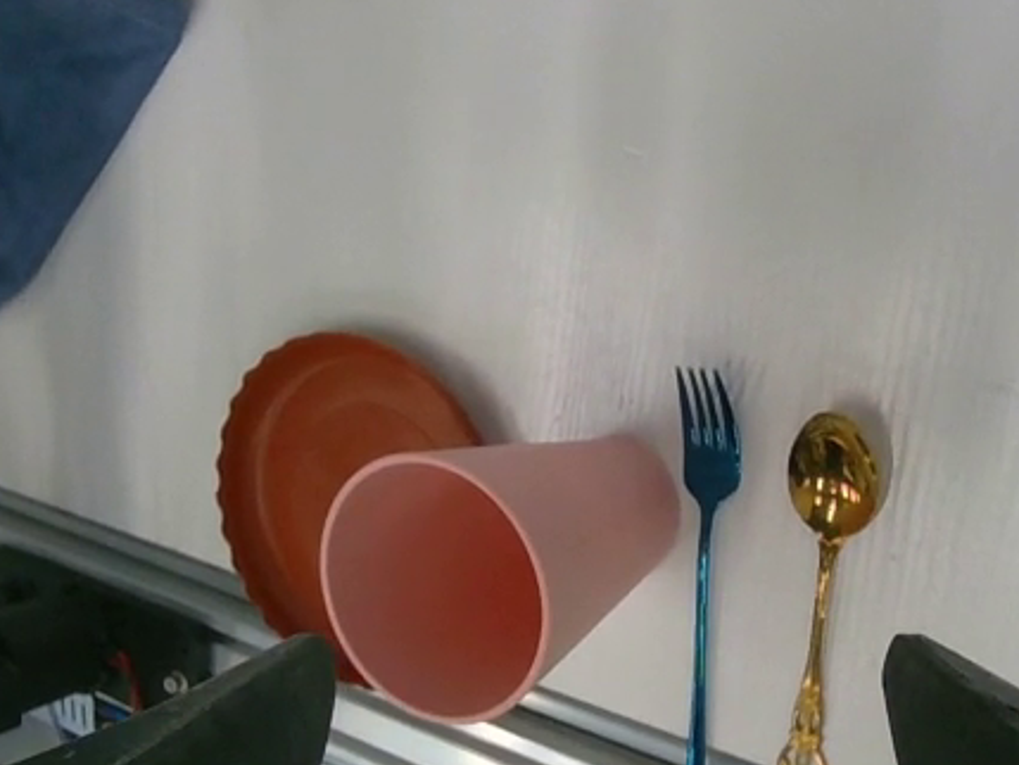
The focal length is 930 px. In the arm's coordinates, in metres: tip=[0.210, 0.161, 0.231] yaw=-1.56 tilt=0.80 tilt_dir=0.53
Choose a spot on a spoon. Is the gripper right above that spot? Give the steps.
Spoon: at (837, 485)
Spot straight below the gripper: (868, 476)
Gap right in the picture ≈ -0.010 m
Gap up in the picture ≈ -0.004 m
Picture right, in the arm's axes = (cos(yaw), sin(yaw)) = (cos(-1.56), sin(-1.56)) = (0.011, -1.000)
Picture up, in the arm's axes = (-sin(yaw), cos(yaw)) = (1.000, 0.011)
Move = gap right * picture right + gap up * picture up = -0.010 * (0.011, -1.000) + (-0.004) * (1.000, 0.011) = (-0.004, 0.010) m
New position = tip + move = (0.210, 0.161) + (-0.004, 0.010) = (0.206, 0.171) m
Length of the move = sqrt((-0.004)^2 + 0.010^2) = 0.011 m
Lined up (within 0.02 m)? 0.011 < 0.02, so yes
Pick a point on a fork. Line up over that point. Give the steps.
Fork: at (711, 433)
Spot straight below the gripper: (868, 476)
Gap right in the picture ≈ -0.064 m
Gap up in the picture ≈ 0.010 m
Picture right, in the arm's axes = (cos(yaw), sin(yaw)) = (cos(-1.56), sin(-1.56)) = (0.011, -1.000)
Picture up, in the arm's axes = (-sin(yaw), cos(yaw)) = (1.000, 0.011)
Move = gap right * picture right + gap up * picture up = -0.064 * (0.011, -1.000) + 0.010 * (1.000, 0.011) = (0.009, 0.064) m
New position = tip + move = (0.210, 0.161) + (0.009, 0.064) = (0.219, 0.225) m
Length of the move = sqrt(0.009^2 + 0.064^2) = 0.065 m
Lined up before moving (within 0.02 m)? 0.065 >= 0.02, so no
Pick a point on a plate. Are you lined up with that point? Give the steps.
Plate: at (336, 402)
Spot straight below the gripper: (868, 476)
Gap right in the picture ≈ -0.259 m
Gap up in the picture ≈ 0.013 m
Picture right, in the arm's axes = (cos(yaw), sin(yaw)) = (cos(-1.56), sin(-1.56)) = (0.011, -1.000)
Picture up, in the arm's axes = (-sin(yaw), cos(yaw)) = (1.000, 0.011)
Move = gap right * picture right + gap up * picture up = -0.259 * (0.011, -1.000) + 0.013 * (1.000, 0.011) = (0.010, 0.259) m
New position = tip + move = (0.210, 0.161) + (0.010, 0.259) = (0.220, 0.420) m
Length of the move = sqrt(0.010^2 + 0.259^2) = 0.259 m
Lined up (within 0.02 m)? 0.259 >= 0.02, so no
